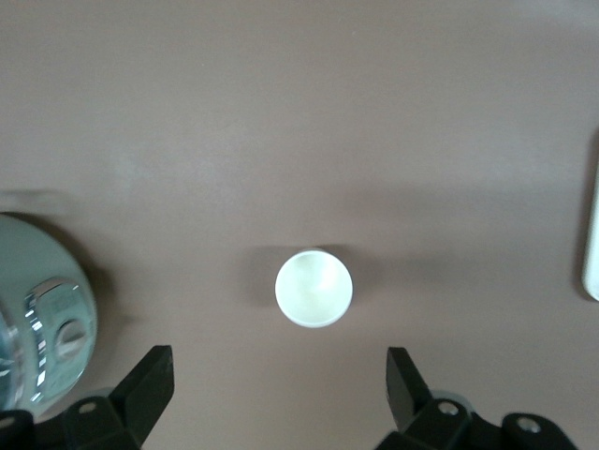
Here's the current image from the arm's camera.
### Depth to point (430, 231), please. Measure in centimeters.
around 43.7 centimetres

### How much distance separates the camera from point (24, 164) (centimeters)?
around 43.0 centimetres

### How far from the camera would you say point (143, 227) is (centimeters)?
around 43.9 centimetres

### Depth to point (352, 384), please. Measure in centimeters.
around 46.2 centimetres

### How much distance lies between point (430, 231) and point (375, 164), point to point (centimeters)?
around 10.4 centimetres

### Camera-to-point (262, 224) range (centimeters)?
around 43.8 centimetres

